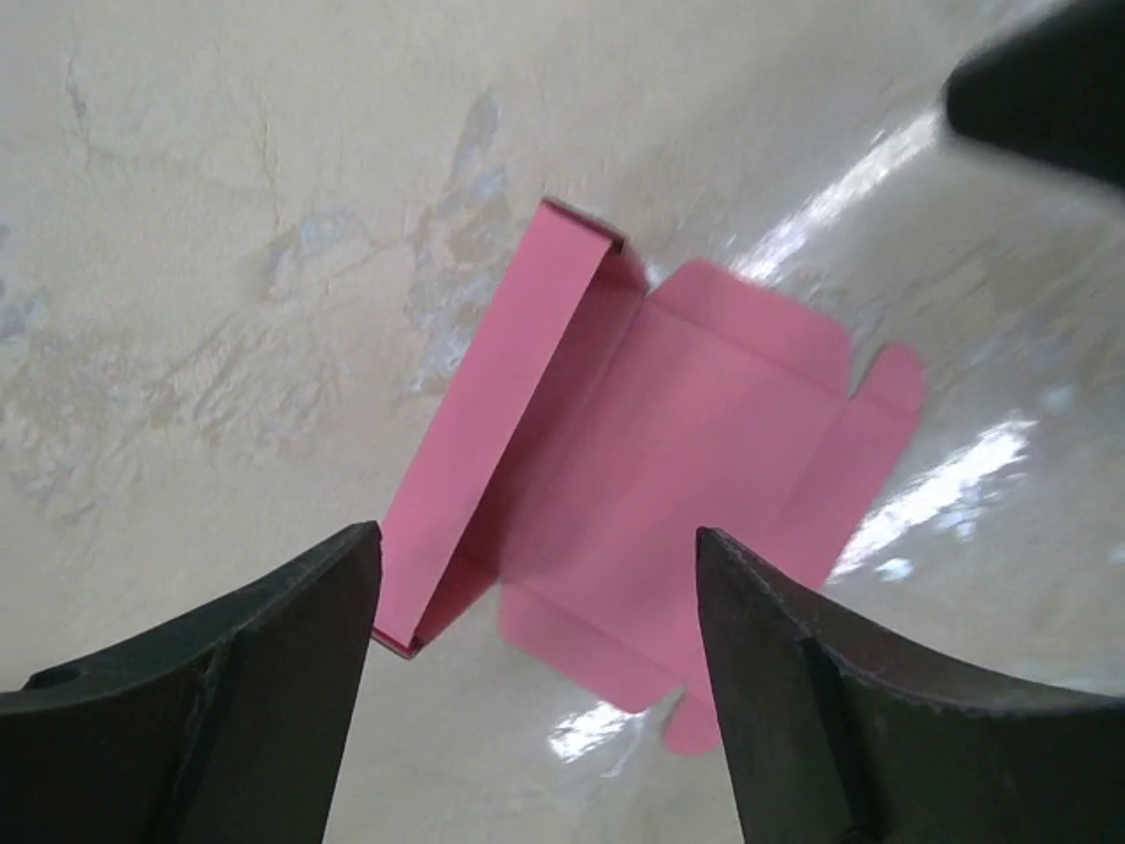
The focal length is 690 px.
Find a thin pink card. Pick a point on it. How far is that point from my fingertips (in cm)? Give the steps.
Where the fingertips would meet: pixel (535, 541), depth ≈ 14.8 cm
Thin pink card: pixel (610, 421), depth ≈ 25.4 cm
Ahead = object depth − fingertip depth = 25.4 − 14.8 = 10.6 cm
Right of the fingertips ≈ 2.2 cm
Down from the fingertips ≈ -2.7 cm
Distance = √(ahead² + right² + down²) = √(10.6² + 2.2² + (-2.7)²) = 11.2 cm
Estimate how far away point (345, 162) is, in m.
0.273
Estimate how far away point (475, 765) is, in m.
0.270
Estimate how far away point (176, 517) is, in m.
0.296
